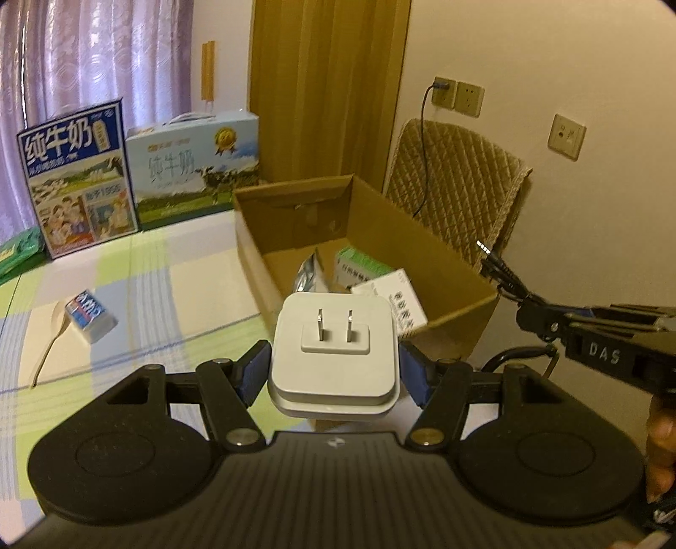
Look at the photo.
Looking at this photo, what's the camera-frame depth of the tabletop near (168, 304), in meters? 0.426
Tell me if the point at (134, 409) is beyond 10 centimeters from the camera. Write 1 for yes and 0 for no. 0
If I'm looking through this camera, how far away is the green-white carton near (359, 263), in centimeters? 45.0
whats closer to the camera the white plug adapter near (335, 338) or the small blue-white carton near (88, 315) white plug adapter
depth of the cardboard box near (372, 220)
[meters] 0.508
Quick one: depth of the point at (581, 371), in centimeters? 63.9
